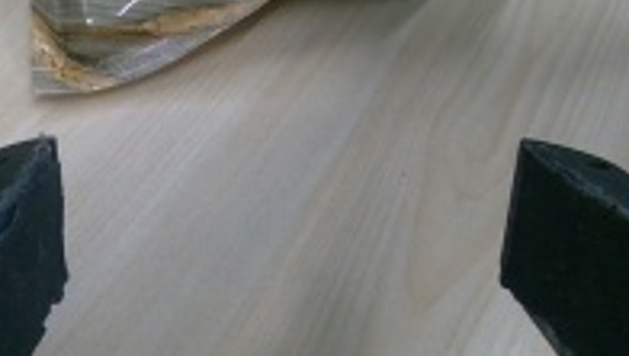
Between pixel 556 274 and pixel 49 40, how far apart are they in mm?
161

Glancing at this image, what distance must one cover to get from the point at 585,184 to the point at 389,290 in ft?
0.315

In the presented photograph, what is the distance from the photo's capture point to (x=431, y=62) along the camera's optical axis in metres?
0.231

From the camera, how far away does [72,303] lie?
0.163m

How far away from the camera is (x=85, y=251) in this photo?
171 millimetres

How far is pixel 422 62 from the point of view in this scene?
231mm

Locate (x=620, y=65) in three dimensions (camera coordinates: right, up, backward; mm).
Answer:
(101, 38, -245)

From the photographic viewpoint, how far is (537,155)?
0.098 metres

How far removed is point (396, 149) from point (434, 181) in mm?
14

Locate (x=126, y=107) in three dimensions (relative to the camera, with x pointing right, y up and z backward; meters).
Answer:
(-0.056, 0.021, -0.200)

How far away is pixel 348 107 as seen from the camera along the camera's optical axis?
0.214 meters

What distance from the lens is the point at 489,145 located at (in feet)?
0.702

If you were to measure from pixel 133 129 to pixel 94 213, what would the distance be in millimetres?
30

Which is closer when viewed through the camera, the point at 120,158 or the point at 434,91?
the point at 120,158

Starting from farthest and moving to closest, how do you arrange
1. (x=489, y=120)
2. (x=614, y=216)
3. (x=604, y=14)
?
1. (x=604, y=14)
2. (x=489, y=120)
3. (x=614, y=216)

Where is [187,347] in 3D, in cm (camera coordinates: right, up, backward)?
(-3.0, -3.9, -16.2)

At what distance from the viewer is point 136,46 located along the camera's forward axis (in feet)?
0.664

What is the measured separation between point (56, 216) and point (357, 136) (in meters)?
0.124

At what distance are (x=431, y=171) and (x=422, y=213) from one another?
15 millimetres

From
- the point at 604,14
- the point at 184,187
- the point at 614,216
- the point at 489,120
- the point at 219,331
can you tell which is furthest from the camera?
the point at 604,14

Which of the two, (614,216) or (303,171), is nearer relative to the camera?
(614,216)

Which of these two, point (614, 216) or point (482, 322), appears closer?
point (614, 216)

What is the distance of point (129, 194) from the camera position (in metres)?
0.183
